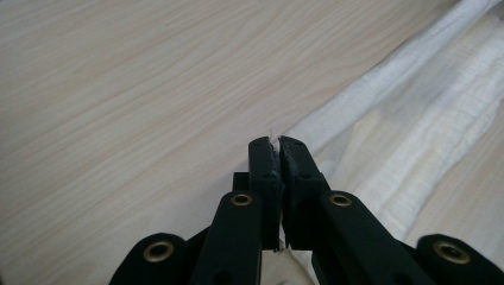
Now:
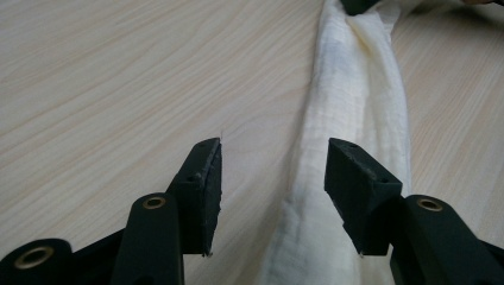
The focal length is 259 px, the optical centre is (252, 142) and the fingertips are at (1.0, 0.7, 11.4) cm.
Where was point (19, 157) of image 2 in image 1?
[86, 135]
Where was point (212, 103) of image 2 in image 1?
[250, 98]
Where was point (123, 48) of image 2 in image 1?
[172, 46]
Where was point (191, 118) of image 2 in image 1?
[231, 109]
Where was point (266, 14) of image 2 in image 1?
[304, 17]
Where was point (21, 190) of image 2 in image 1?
[88, 163]
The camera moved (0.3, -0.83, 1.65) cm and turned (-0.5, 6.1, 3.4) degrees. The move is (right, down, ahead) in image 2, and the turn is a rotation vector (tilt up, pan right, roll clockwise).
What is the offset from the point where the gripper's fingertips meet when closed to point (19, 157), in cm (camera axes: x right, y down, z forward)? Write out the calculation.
Match in image 1: (86, 135)
Lens distortion: small
With the camera's turn undone = (86, 135) rotated by (0.5, -6.1, -3.4) degrees = (44, 144)
Parallax in x = 44 - 19 = 25 px
Pixels from centre = 44 - 252 = -208 px
Depth = (focal length * move right - pixels from centre * move ahead) / parallax = (259 * 0.3 - (-208) * 1.65) / 25 = (77.7 - (-343.2)) / 25 = 420.9 / 25 = 16.8 cm
Right of the camera ~ -15.3 cm
Down from the camera ~ 1.0 cm
From the fingertips = (right, down, depth) - fingertips = (-15.3, 1.0, 16.8) - (1.0, 0.7, 11.4) = (-16.3, 0.3, 5.4) cm
Would closing now pinch that exact spot? no
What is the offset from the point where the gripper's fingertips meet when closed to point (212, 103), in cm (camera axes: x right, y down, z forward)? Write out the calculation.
Match in image 1: (250, 98)
Lens distortion: small
With the camera's turn undone = (250, 98) rotated by (0.5, -6.1, -3.4) degrees = (220, 96)
Parallax in x = 220 - 212 = 8 px, too small to triangulate
Depth ~ 19.4 cm
Right of the camera = (x - centre x) * depth / focal length = (212 - 252) * 19.4 / 259 = -3.0 cm
Down from the camera = (y - centre y) * depth / focal length = (103 - 142) * 19.4 / 259 = -2.9 cm
From the fingertips = (right, down, depth) - fingertips = (-3.0, -2.9, 19.4) - (1.0, 0.7, 11.4) = (-4.0, -3.6, 8.0) cm
Would closing now pinch that exact spot? no
